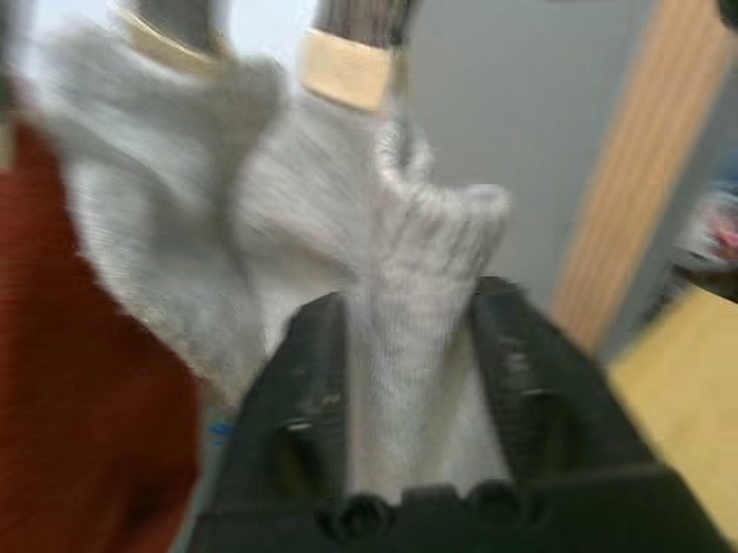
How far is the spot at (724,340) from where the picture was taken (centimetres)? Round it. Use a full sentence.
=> Along the camera's viewing axis, the spot at (724,340) is 36 cm out.
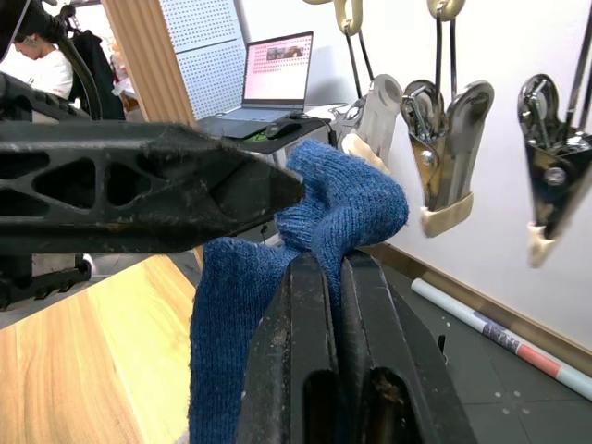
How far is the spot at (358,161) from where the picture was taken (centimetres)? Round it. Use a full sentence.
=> Along the camera's viewing axis, the spot at (358,161) is 11 cm out.
